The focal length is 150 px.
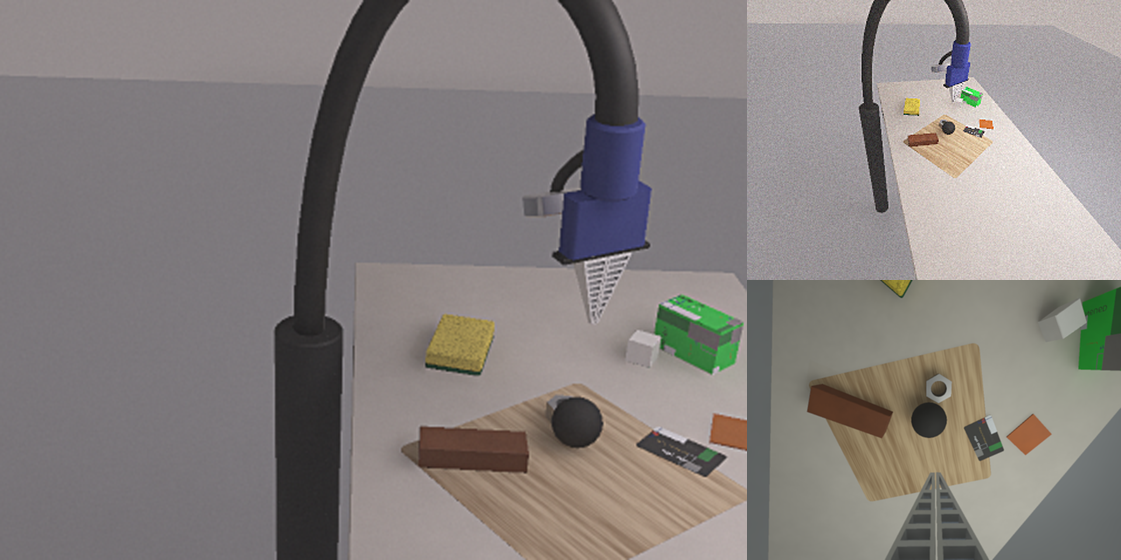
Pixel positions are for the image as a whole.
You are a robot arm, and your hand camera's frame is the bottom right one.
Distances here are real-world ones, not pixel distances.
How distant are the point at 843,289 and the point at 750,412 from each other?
1491mm

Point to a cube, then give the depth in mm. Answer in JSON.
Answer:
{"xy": [1062, 321], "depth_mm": 189}

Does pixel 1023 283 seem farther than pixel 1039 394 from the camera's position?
No

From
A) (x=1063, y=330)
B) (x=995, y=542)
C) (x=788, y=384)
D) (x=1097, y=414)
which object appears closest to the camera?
(x=1063, y=330)

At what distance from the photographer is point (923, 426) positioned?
0.206 metres

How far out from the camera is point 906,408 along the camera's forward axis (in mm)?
253

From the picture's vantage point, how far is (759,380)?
98.6 centimetres

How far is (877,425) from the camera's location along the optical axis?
23.4 centimetres

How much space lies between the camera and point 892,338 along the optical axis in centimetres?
21.5

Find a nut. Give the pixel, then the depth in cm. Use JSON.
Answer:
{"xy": [938, 396], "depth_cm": 23.2}

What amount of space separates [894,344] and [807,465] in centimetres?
28.2

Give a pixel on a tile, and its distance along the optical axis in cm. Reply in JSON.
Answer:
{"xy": [1028, 435], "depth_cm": 28.1}

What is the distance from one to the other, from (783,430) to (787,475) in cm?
10.2

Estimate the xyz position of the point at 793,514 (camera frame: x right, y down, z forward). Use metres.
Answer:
(-0.316, 0.213, 0.328)

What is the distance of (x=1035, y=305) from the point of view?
20.9 centimetres

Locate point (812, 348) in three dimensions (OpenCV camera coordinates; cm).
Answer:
(-17.8, -10.6, 21.5)

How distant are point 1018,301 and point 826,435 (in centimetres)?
37.6

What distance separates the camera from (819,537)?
0.359 meters

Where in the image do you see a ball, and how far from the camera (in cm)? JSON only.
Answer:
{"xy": [929, 420], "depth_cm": 20.4}

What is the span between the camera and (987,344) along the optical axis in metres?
0.224

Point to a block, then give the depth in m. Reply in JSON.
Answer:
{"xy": [849, 410], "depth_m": 0.223}

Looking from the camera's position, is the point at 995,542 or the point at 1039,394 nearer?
the point at 1039,394

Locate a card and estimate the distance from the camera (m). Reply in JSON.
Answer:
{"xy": [984, 438], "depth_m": 0.280}
